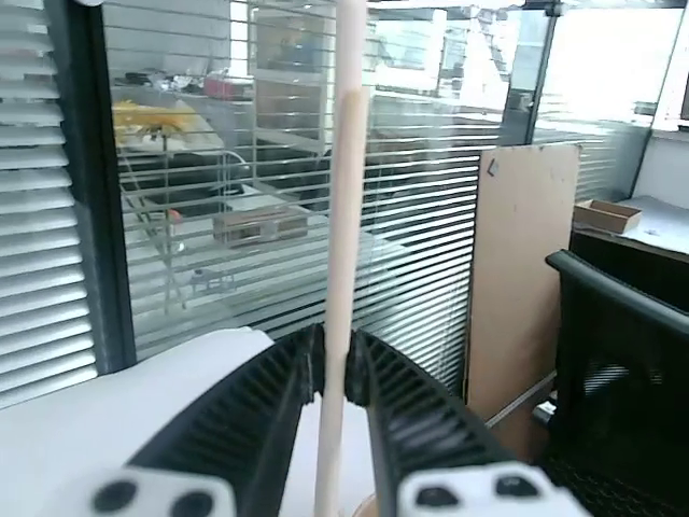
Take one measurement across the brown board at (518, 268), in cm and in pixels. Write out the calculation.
Physical span ≈ 66.1 cm
Edge pixels: (505, 406), (531, 146)
Apparent span = sqrt((531 - 505)^2 + (406 - 146)^2) = 261 px
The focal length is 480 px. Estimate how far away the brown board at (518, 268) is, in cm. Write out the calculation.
Distance from the camera = focal length * physical span / apparent span = 480 * 66.1 / 261 = 121.6 cm
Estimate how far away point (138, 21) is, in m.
0.537
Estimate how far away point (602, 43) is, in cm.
127.4
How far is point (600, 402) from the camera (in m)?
0.659
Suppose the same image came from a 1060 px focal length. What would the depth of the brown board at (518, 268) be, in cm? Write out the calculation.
Distance from the camera = focal length * physical span / apparent span = 1060 * 66.1 / 261 = 268.5 cm
